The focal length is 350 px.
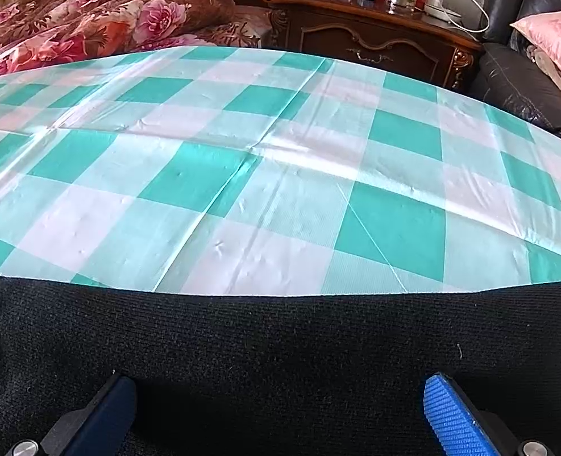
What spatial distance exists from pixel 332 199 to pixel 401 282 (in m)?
0.062

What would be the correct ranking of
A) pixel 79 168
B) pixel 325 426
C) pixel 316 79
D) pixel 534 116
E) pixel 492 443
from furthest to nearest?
pixel 534 116 > pixel 316 79 > pixel 79 168 > pixel 325 426 > pixel 492 443

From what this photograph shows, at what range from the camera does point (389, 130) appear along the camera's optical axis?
0.258m

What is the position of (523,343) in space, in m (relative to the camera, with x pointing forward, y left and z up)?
(0.107, -0.095, -0.041)

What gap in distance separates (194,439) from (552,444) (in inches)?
5.30

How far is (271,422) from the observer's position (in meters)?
0.094

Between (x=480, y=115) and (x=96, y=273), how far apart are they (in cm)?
36.3

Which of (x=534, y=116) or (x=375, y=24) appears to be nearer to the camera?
(x=534, y=116)

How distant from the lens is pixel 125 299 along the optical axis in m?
0.111

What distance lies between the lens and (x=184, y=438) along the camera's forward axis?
3.54 inches

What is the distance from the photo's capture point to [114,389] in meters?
0.087

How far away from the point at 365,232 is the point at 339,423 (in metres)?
0.105

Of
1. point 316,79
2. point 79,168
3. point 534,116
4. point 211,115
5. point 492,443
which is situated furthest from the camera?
point 534,116

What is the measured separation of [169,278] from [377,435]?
0.363ft

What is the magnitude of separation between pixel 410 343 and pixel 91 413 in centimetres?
10.0

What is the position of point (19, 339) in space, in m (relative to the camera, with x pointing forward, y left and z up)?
(0.102, 0.101, -0.038)

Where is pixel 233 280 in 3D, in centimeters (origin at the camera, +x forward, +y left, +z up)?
(15.5, 2.1, -2.3)

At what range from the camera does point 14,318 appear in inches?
4.14

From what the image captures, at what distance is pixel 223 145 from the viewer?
0.230m

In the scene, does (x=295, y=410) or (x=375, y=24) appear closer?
(x=295, y=410)

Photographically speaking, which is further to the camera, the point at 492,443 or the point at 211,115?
the point at 211,115

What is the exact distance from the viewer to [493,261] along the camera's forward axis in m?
0.170

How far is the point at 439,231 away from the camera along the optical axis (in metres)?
0.183
